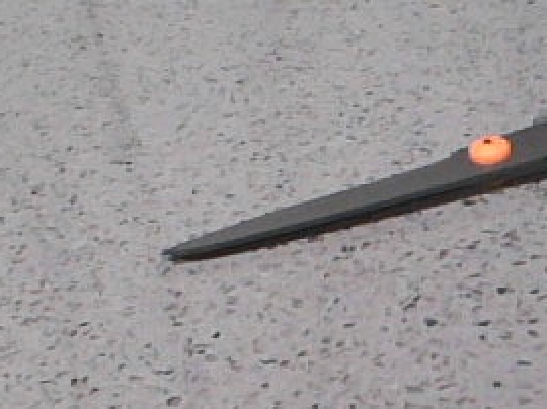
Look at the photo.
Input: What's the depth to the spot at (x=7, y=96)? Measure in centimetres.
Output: approximately 32.8 cm
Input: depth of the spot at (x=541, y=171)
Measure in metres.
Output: approximately 0.235 m
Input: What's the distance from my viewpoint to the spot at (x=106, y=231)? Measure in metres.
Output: approximately 0.250 m
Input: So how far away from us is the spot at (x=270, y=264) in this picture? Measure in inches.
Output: approximately 8.9 in
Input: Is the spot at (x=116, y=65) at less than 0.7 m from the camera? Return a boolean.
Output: true
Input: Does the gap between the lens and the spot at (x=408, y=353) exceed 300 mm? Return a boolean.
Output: false
